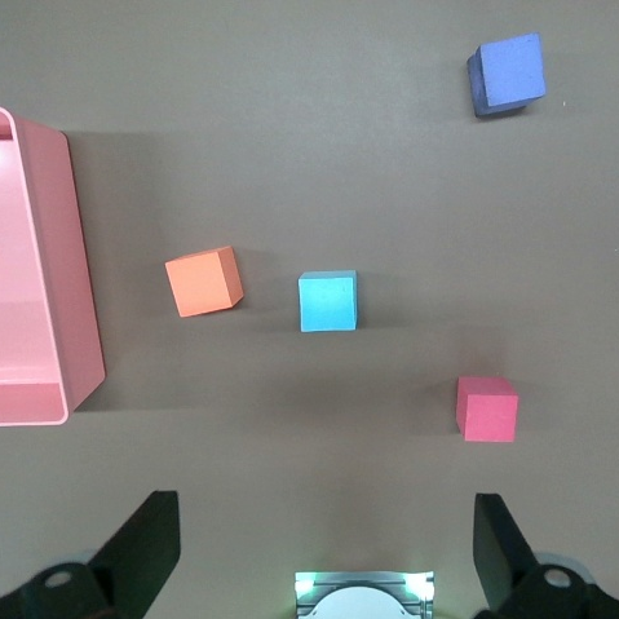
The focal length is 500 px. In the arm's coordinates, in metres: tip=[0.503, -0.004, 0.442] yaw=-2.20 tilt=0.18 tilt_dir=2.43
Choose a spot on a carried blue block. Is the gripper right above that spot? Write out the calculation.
Carried blue block: at (326, 291)
Where the gripper would land: (356, 275)
Offset right in the image ≈ -0.032 m
Offset up in the image ≈ -0.014 m
Image right, in the arm's axes = (cos(yaw), sin(yaw)) = (cos(-2.20), sin(-2.20)) = (-0.589, -0.808)
Image up, in the arm's axes = (-sin(yaw), cos(yaw)) = (0.808, -0.589)
Move = offset right × image right + offset up × image up = -0.032 × (-0.589, -0.808) + (-0.014) × (0.808, -0.589) = (0.008, 0.034) m
Target = tip + move = (0.503, -0.004) + (0.008, 0.034) = (0.511, 0.030) m
Length of the move = √(0.008² + 0.034²) = 0.035 m
Lined up (within 0.02 m)? 0.035 ≥ 0.02, so no
